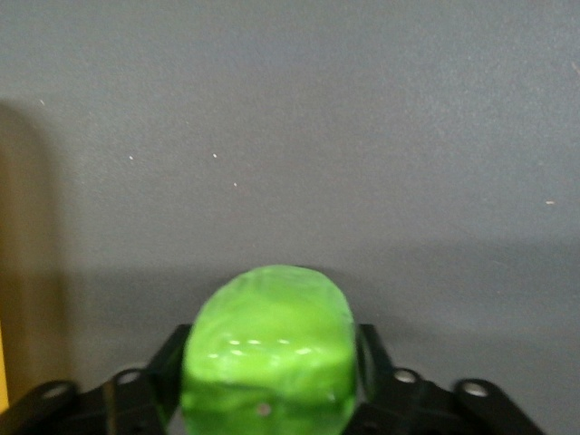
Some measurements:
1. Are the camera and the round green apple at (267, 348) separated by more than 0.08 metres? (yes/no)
Yes.
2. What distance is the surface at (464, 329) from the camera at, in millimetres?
~174 millimetres.
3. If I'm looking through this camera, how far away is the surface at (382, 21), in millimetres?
~167 millimetres.
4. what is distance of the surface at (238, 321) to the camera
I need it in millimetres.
~120 millimetres.
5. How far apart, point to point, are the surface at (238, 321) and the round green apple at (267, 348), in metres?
~0.014 metres.
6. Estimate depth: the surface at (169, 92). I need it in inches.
~6.8 inches.
